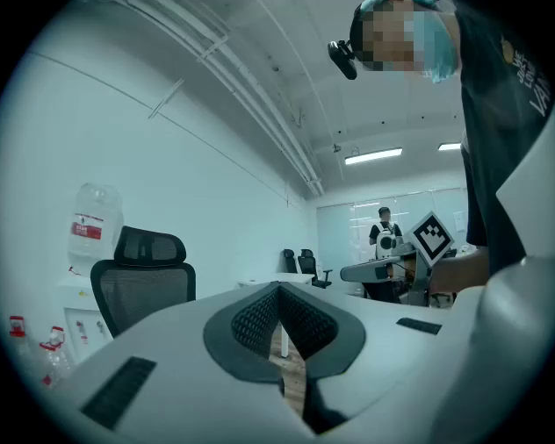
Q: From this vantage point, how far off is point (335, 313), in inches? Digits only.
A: 2.4
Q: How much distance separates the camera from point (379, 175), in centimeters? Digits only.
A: 304.9
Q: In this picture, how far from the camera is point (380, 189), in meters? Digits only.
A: 3.016
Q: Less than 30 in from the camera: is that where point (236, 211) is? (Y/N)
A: N.
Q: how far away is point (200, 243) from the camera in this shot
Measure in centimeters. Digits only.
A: 108.9
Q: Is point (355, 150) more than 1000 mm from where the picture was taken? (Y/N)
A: Y.
